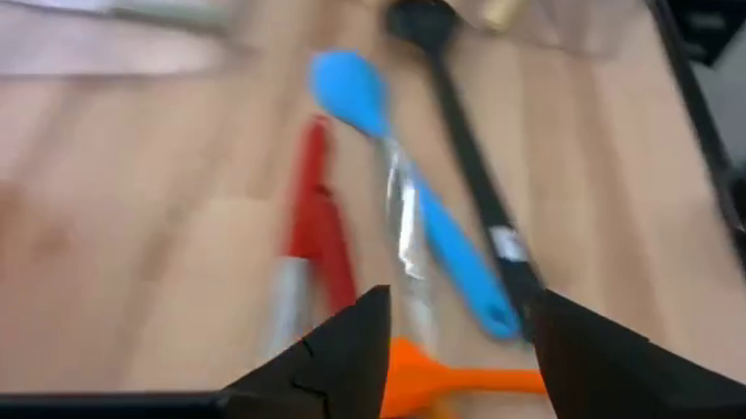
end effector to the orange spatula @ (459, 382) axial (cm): 8.0
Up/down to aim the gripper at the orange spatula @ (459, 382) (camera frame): down
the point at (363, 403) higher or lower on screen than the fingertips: lower
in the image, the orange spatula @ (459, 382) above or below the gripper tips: below
